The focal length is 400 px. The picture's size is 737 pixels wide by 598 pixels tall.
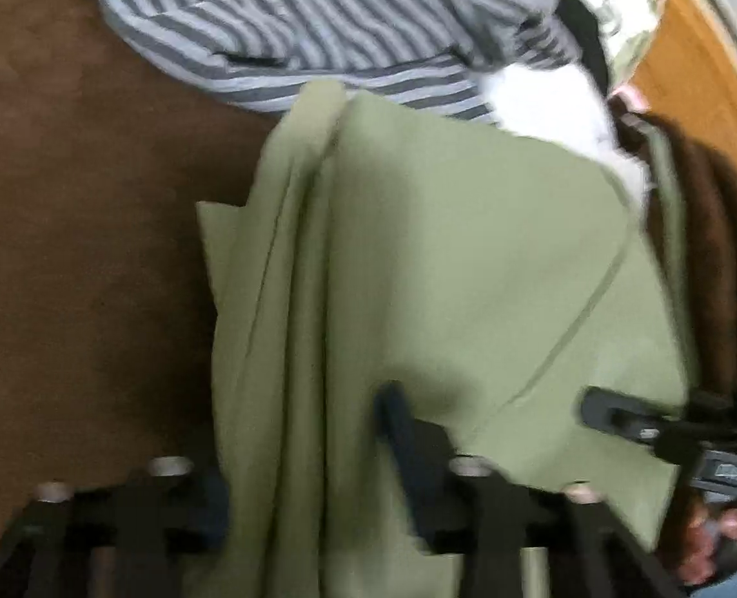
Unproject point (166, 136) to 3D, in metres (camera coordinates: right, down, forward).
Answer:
(-0.100, -0.083, 0.169)

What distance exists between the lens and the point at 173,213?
15.8cm

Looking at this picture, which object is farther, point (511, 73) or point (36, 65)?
point (511, 73)

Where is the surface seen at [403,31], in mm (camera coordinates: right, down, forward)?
(30, -178, 222)

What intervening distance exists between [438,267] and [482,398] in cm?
5.4

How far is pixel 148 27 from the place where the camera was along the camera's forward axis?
15.8 cm

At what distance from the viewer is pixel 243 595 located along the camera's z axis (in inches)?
3.08

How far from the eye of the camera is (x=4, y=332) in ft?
0.314

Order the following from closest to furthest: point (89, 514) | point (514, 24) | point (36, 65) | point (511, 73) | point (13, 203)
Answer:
point (89, 514) → point (13, 203) → point (36, 65) → point (514, 24) → point (511, 73)

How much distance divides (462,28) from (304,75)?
132 millimetres

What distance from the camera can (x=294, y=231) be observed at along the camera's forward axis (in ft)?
0.407

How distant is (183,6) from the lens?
6.57 inches

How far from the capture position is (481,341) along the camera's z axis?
5.87 inches

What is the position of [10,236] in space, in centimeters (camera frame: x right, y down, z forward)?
(-13.9, -2.5, 10.7)

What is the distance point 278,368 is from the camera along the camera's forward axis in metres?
0.109

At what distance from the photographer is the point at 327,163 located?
0.456 ft

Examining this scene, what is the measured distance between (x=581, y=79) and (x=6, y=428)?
50.3 centimetres

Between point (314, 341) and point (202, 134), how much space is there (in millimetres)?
140

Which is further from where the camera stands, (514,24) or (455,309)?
(514,24)

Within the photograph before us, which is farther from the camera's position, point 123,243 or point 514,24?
point 514,24

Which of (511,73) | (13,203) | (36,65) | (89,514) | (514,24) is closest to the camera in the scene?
(89,514)

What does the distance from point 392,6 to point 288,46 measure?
0.285 feet

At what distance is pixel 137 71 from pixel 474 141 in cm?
19.2
